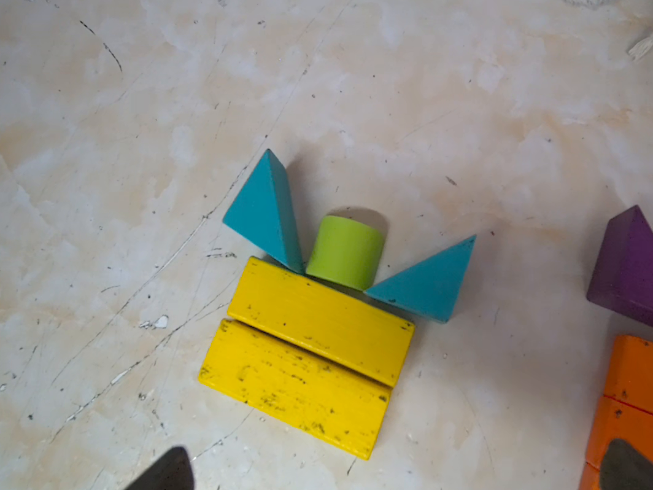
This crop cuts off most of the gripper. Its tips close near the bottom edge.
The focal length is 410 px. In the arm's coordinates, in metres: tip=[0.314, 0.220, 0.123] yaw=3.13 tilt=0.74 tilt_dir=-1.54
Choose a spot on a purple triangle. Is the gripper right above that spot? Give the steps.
Purple triangle: pixel (636, 285)
Where the gripper would land: (396, 418)
Gap right in the image: about 0.106 m
Gap up in the image: about 0.055 m
Image right, in the arm's axes = (cos(yaw), sin(yaw)) = (cos(3.13), sin(3.13)) = (-1.000, 0.012)
Image up, in the arm's axes = (-sin(yaw), cos(yaw)) = (-0.012, -1.000)
Move = gap right * image right + gap up * image up = 0.106 * (-1.000, 0.012) + 0.055 * (-0.012, -1.000) = (-0.107, -0.054) m
Target = tip + move = (0.314, 0.220) + (-0.107, -0.054) = (0.207, 0.166) m
Length of the move = sqrt((-0.107)^2 + (-0.054)^2) = 0.120 m
Lined up (within 0.02 m)? 0.120 >= 0.02, so no
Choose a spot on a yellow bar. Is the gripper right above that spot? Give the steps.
Yellow bar: pixel (304, 390)
Where the gripper would land: (396, 418)
Gap right in the image: about -0.042 m
Gap up in the image: about 0.012 m
Image right, in the arm's axes = (cos(yaw), sin(yaw)) = (cos(3.13), sin(3.13)) = (-1.000, 0.012)
Image up, in the arm's axes = (-sin(yaw), cos(yaw)) = (-0.012, -1.000)
Move = gap right * image right + gap up * image up = -0.042 * (-1.000, 0.012) + 0.012 * (-0.012, -1.000) = (0.042, -0.013) m
Target = tip + move = (0.314, 0.220) + (0.042, -0.013) = (0.356, 0.207) m
Length of the move = sqrt(0.042^2 + (-0.013)^2) = 0.044 m
Lined up (within 0.02 m)? 0.044 >= 0.02, so no
